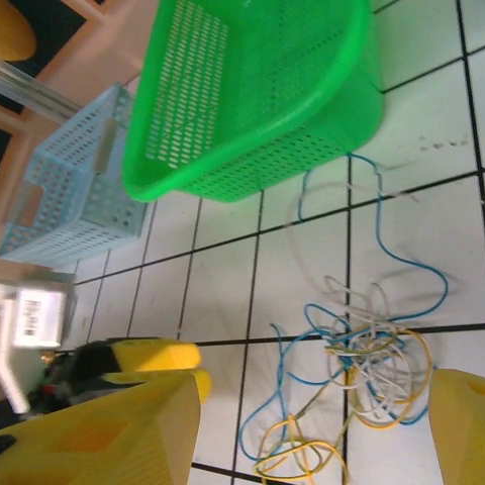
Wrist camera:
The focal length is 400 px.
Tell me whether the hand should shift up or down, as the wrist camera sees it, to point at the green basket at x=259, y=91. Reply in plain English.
Move the hand up.
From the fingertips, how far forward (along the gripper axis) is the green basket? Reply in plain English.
About 409mm.
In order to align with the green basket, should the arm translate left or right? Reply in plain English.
My answer: left.
